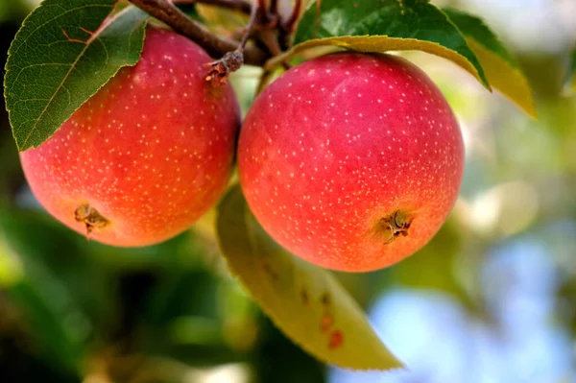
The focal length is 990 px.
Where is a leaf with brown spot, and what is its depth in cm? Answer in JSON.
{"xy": [298, 294], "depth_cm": 34.8}
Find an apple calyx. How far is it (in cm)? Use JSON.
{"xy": [90, 218], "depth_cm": 30.1}
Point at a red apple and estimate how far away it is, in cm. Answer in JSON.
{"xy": [351, 160], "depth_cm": 27.7}
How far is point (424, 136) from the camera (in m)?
0.283
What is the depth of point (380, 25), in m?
0.301
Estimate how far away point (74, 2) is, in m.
0.284
